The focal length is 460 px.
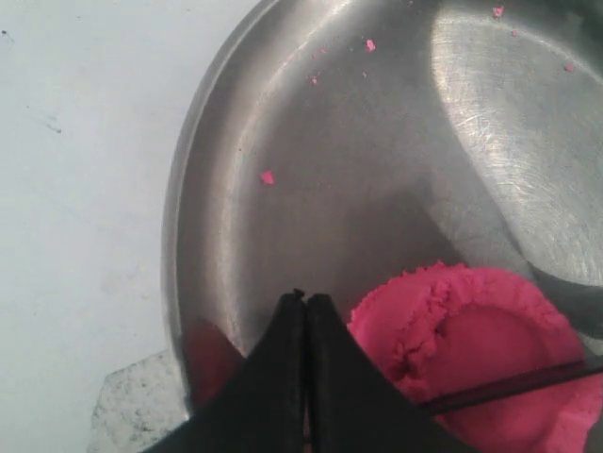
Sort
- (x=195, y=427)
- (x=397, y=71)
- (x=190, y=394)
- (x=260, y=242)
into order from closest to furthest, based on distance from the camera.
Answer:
(x=195, y=427)
(x=190, y=394)
(x=260, y=242)
(x=397, y=71)

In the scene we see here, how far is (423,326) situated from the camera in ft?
0.40

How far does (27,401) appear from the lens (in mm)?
118

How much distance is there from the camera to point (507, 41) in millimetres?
171

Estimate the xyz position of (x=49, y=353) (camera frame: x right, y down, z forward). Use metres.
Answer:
(-0.065, 0.039, 0.122)

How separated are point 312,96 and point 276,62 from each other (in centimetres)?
1.6

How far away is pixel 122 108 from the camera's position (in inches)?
5.78

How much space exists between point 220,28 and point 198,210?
7.2 cm

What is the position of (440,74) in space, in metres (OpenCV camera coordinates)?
(0.049, -0.045, 0.162)

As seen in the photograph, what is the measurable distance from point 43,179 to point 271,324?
0.08m

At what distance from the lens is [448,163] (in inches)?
6.13

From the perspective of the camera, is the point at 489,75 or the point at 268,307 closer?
the point at 268,307

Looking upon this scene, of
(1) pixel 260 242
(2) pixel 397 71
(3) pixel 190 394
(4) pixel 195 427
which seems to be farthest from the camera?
(2) pixel 397 71

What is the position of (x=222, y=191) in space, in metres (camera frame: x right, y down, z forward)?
(-0.023, -0.004, 0.137)

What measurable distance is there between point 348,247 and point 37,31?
0.387 feet

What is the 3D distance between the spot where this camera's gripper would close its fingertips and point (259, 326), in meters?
0.02

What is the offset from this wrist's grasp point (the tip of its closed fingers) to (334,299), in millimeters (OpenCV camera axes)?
(9, -4, 19)

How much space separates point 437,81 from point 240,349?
10.9 cm

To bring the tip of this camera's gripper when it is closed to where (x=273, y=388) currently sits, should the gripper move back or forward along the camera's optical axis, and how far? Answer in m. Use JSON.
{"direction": "back", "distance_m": 0.044}

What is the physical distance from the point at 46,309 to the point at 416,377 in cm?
9.9

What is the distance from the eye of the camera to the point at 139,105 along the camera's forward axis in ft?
0.49

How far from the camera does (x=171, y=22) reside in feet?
0.53

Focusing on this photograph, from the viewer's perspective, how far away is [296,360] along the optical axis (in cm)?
8.5

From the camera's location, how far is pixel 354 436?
62 millimetres

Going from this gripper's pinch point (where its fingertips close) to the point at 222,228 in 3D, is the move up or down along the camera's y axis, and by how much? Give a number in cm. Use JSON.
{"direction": "up", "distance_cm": 2.5}

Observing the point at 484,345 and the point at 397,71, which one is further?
the point at 397,71
